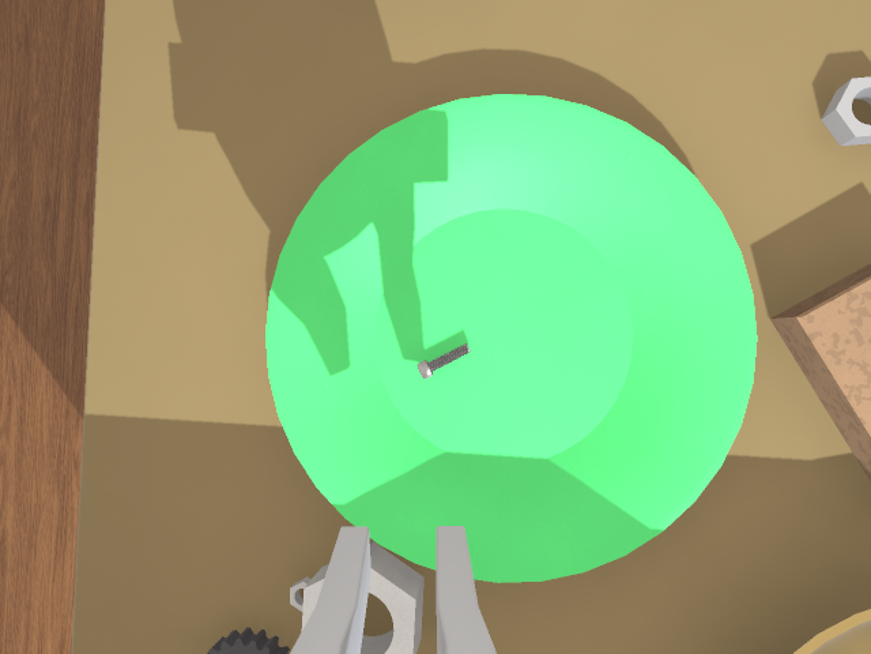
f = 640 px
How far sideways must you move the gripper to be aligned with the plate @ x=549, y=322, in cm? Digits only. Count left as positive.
-4.9
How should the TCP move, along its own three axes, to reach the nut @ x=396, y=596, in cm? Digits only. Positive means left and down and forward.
[0.4, 4.0, 2.5]
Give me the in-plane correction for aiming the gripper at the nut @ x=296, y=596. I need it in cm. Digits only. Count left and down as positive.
[4.2, 5.6]
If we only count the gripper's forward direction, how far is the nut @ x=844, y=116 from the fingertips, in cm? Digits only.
7.7
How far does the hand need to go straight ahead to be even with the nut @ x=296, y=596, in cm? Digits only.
4.1
